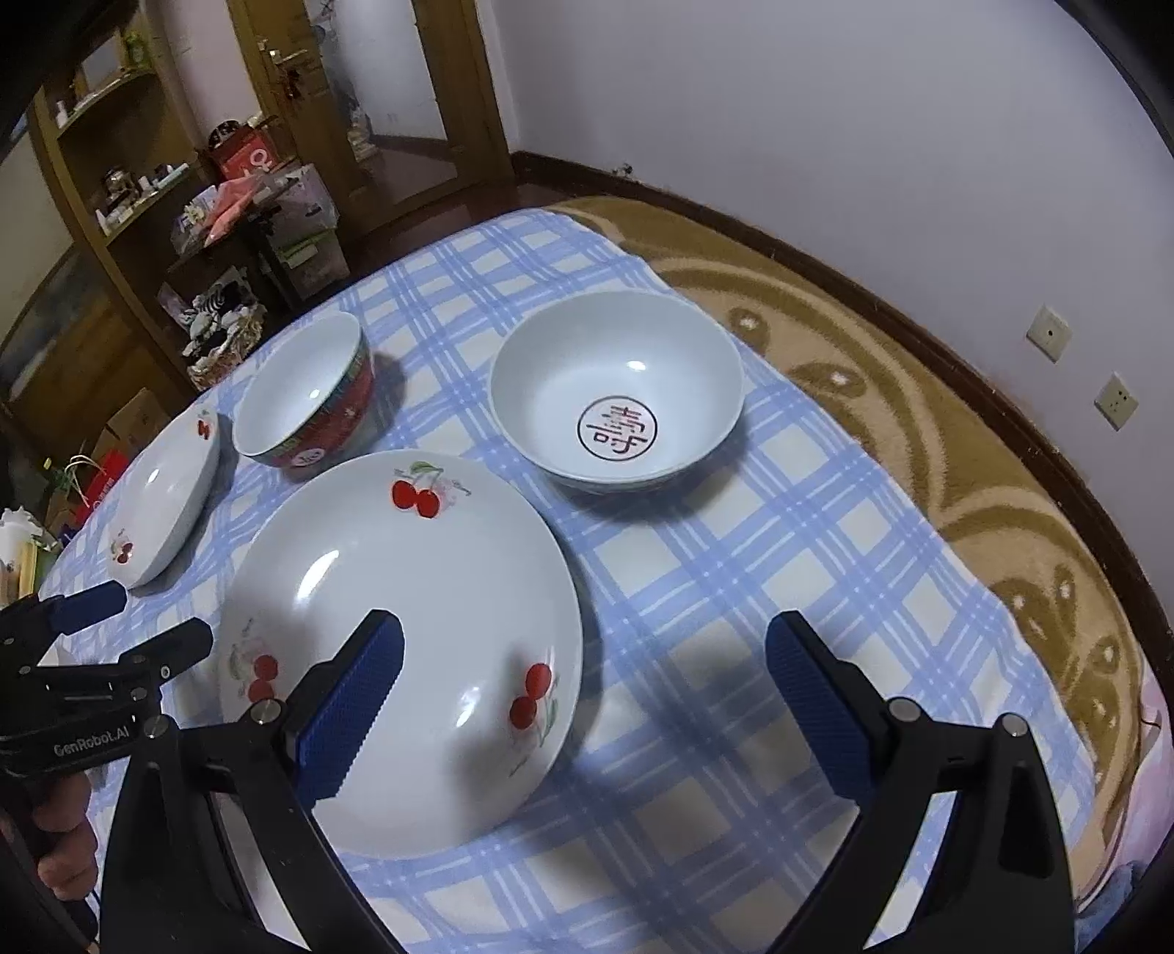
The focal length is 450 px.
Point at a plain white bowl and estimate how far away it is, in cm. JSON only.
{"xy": [613, 389], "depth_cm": 23.9}
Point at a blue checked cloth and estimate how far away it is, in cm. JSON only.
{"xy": [682, 823], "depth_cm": 13.4}
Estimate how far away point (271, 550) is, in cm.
19.7
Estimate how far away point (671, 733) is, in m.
0.15
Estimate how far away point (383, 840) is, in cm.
12.4
